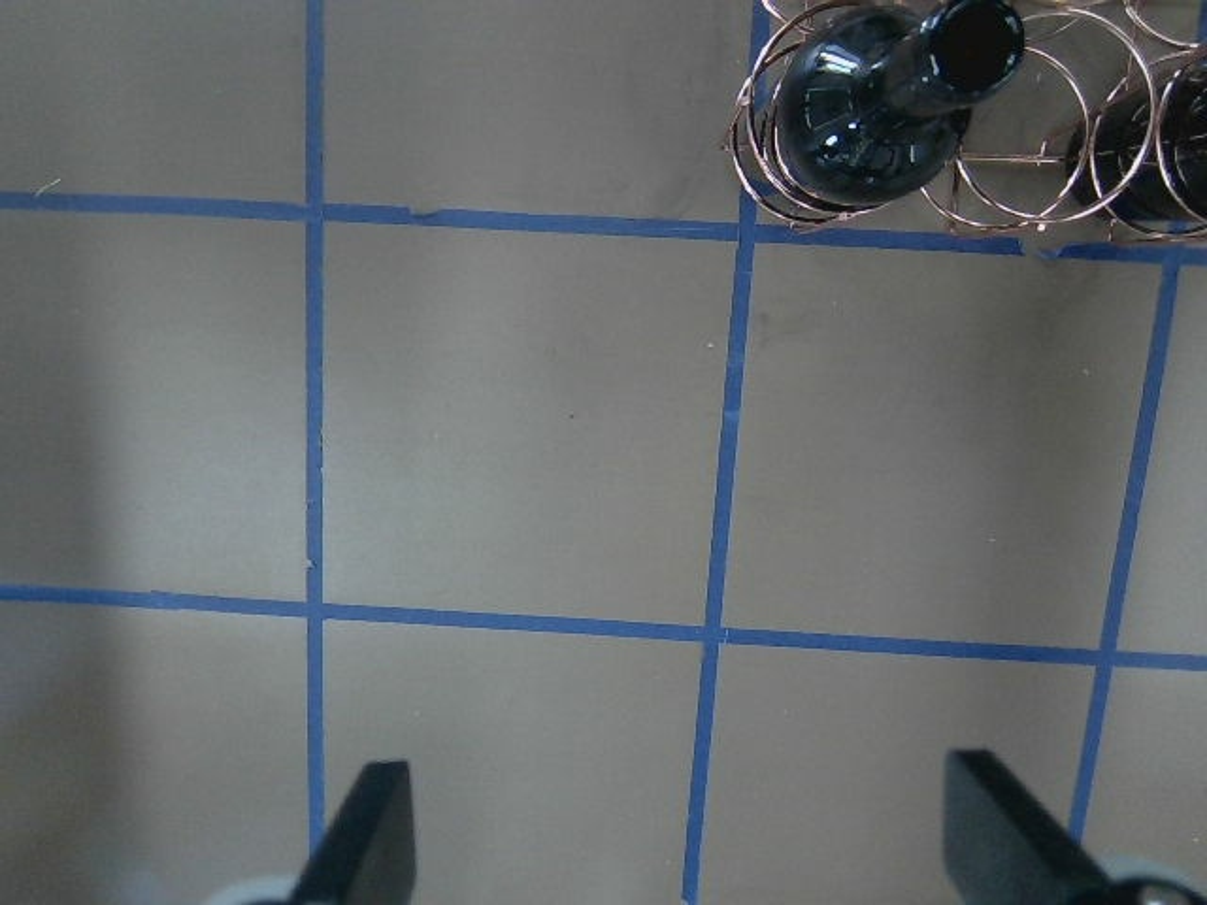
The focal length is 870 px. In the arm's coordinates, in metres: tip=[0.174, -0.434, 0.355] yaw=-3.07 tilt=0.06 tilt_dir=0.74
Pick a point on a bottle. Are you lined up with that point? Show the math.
Bottle: at (877, 93)
Spot straight below the gripper: (656, 472)
Error right in the picture ≈ 0.071 m
Error up in the picture ≈ 0.156 m
Picture right, in the arm's axes = (cos(yaw), sin(yaw)) = (cos(-3.07), sin(-3.07)) = (-0.997, -0.072)
Picture up, in the arm's axes = (-sin(yaw), cos(yaw)) = (0.072, -0.997)
Move = error right * picture right + error up * picture up = 0.071 * (-0.997, -0.072) + 0.156 * (0.072, -0.997) = (-0.060, -0.161) m
New position = tip + move = (0.174, -0.434) + (-0.060, -0.161) = (0.114, -0.595) m
Length of the move = sqrt((-0.060)^2 + (-0.161)^2) = 0.172 m
Lined up (within 0.02 m)? 0.172 >= 0.02, so no
